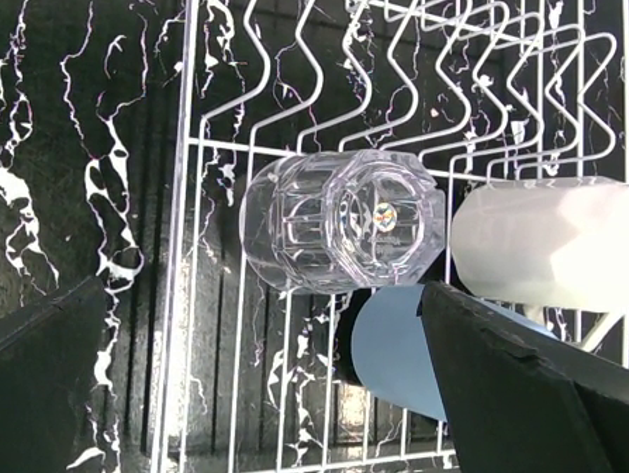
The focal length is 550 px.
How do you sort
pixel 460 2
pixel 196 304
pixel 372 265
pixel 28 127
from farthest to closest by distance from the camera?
pixel 460 2
pixel 196 304
pixel 28 127
pixel 372 265

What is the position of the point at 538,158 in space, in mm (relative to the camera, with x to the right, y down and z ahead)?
(177, -63, 449)

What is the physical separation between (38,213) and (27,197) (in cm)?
1.0

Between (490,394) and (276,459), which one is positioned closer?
(490,394)

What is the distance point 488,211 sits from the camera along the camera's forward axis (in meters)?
0.358

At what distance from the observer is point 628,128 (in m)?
0.489

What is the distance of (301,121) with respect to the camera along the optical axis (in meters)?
0.362

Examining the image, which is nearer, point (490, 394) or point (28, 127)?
point (490, 394)

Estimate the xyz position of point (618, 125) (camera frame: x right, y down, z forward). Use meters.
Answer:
(0.262, -0.096, 0.489)

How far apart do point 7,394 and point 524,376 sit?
88 mm

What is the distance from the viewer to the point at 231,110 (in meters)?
0.342

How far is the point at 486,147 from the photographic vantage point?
16.80 inches

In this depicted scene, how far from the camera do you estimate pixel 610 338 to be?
1.556ft

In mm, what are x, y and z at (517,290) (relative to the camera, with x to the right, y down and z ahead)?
(122, 33, 342)

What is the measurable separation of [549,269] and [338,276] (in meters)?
0.133

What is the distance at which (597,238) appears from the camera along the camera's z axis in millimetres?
291

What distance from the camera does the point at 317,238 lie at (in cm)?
24.7

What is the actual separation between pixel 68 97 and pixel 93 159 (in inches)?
1.49

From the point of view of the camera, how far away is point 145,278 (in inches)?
12.46

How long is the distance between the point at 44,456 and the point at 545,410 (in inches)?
3.66

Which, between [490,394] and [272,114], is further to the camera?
[272,114]

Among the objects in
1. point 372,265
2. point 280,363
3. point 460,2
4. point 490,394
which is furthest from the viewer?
point 460,2

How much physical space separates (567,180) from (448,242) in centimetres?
9.3
